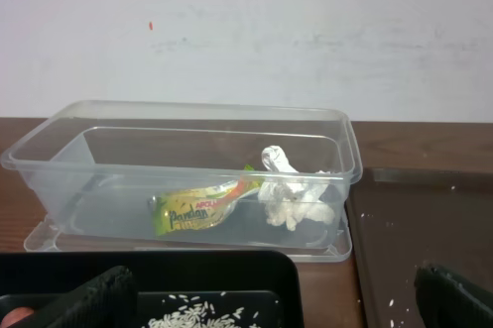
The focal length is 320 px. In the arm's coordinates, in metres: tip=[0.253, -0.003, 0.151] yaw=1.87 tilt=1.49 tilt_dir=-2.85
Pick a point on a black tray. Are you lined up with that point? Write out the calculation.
Black tray: at (4, 281)
Spot straight below the gripper: below the image
Error right in the image ~ -0.223 m
Error up in the image ~ 0.118 m
Image right, in the arm's axes = (cos(yaw), sin(yaw)) = (cos(1.87), sin(1.87)) = (-0.295, 0.956)
Image up, in the arm's axes = (-sin(yaw), cos(yaw)) = (-0.956, -0.295)
Move = error right * image right + error up * image up = -0.223 * (-0.295, 0.956) + 0.118 * (-0.956, -0.295) = (-0.047, -0.248) m
Goal = tip + move = (0.253, -0.003) + (-0.047, -0.248) = (0.206, -0.251) m
Distance to move = sqrt((-0.047)**2 + (-0.248)**2) = 0.252 m
Lined up (within 0.02 m)? 0.252 >= 0.02, so no
